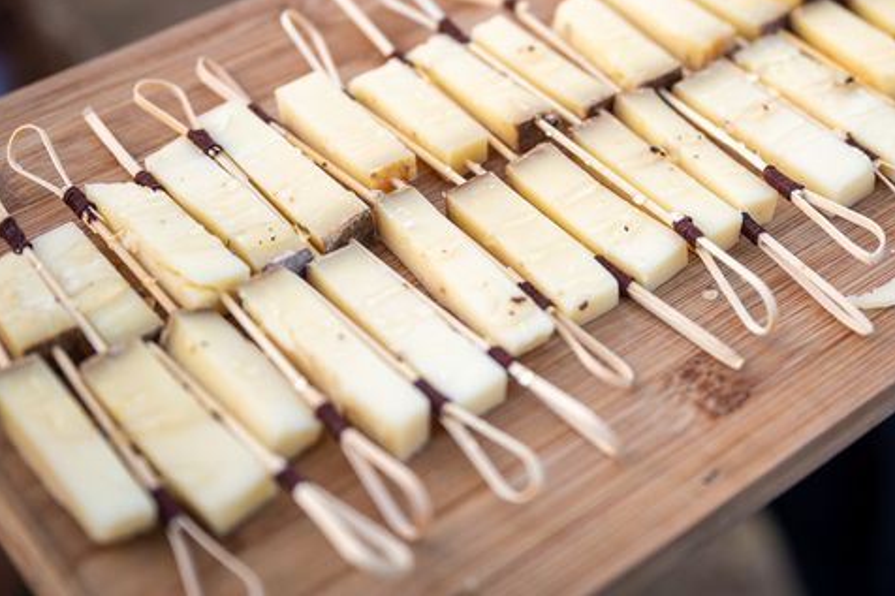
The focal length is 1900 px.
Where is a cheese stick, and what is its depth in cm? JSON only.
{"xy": [779, 132], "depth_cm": 52.2}
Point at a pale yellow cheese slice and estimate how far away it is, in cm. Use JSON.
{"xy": [839, 102], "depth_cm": 53.3}
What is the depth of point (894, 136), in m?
0.519
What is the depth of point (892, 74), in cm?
53.6
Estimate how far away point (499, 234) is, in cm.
48.9
